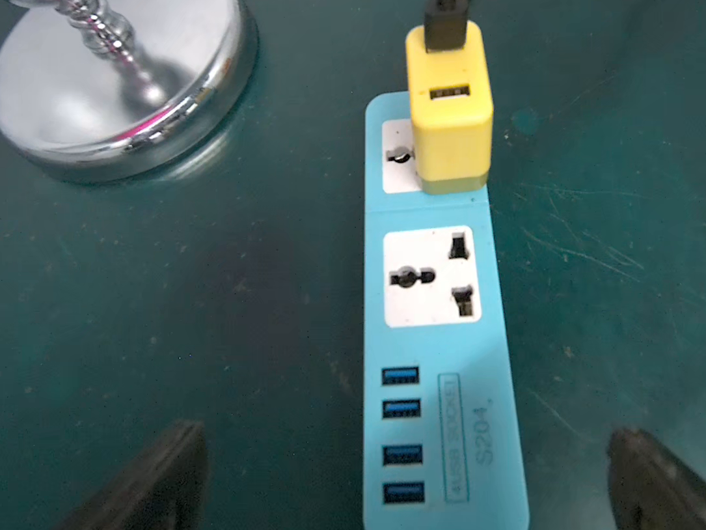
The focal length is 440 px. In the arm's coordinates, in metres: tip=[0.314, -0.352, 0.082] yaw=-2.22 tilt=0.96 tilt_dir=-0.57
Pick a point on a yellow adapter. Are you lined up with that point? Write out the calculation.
Yellow adapter: pixel (449, 109)
Going straight down, the gripper lands at: (423, 454)
Error right in the image ≈ 0.013 m
Error up in the image ≈ 0.086 m
Image right, in the arm's axes = (cos(yaw), sin(yaw)) = (cos(-2.22), sin(-2.22)) = (-0.605, -0.797)
Image up, in the arm's axes = (-sin(yaw), cos(yaw)) = (0.797, -0.605)
Move = error right * image right + error up * image up = 0.013 * (-0.605, -0.797) + 0.086 * (0.797, -0.605) = (0.061, -0.062) m
Target = tip + move = (0.314, -0.352) + (0.061, -0.062) = (0.375, -0.414) m
Distance to move = sqrt(0.061^2 + (-0.062)^2) = 0.087 m
Lined up (within 0.02 m)? 0.087 >= 0.02, so no
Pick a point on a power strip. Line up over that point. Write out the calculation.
Power strip: pixel (438, 366)
Going straight down, the gripper lands at: (423, 454)
Error right in the image ≈ 0.005 m
Error up in the image ≈ 0.024 m
Image right, in the arm's axes = (cos(yaw), sin(yaw)) = (cos(-2.22), sin(-2.22)) = (-0.605, -0.797)
Image up, in the arm's axes = (-sin(yaw), cos(yaw)) = (0.797, -0.605)
Move = error right * image right + error up * image up = 0.005 * (-0.605, -0.797) + 0.024 * (0.797, -0.605) = (0.016, -0.019) m
Target = tip + move = (0.314, -0.352) + (0.016, -0.019) = (0.330, -0.371) m
Distance to move = sqrt(0.016^2 + (-0.019)^2) = 0.025 m
Already lined up (within 0.02 m)? 0.025 >= 0.02, so no
